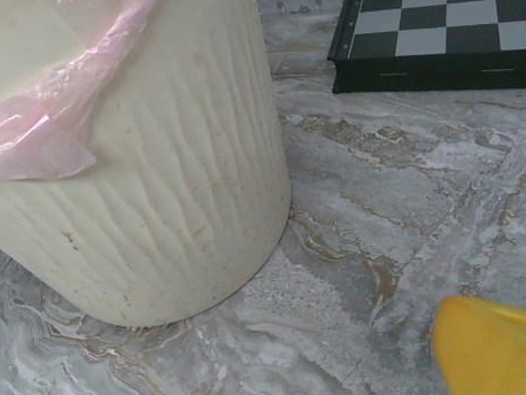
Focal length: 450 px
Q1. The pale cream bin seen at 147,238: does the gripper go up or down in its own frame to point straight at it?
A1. Down

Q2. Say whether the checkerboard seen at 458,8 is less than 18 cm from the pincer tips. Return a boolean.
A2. False

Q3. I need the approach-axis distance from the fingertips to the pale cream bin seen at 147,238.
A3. 12.7 cm

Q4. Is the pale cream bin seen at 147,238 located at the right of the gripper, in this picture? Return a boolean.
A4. False

